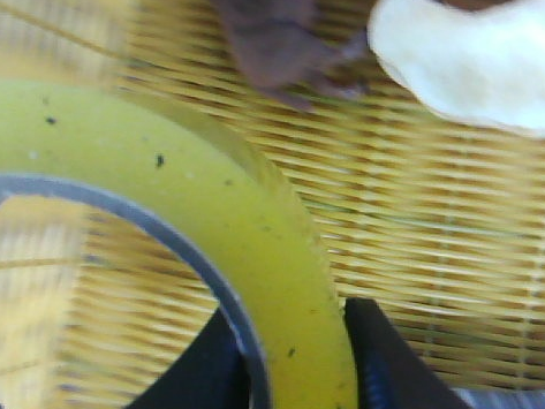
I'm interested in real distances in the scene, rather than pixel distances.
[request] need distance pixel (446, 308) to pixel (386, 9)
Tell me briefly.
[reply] Close to 11.7 centimeters.
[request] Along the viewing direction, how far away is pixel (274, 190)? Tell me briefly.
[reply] Depth: 8.5 centimeters.
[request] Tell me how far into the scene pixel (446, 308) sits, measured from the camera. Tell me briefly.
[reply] About 22.2 centimeters.
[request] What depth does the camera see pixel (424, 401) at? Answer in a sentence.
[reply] That's 7.6 centimeters.
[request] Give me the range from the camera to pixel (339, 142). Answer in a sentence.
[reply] That's 23.0 centimeters.
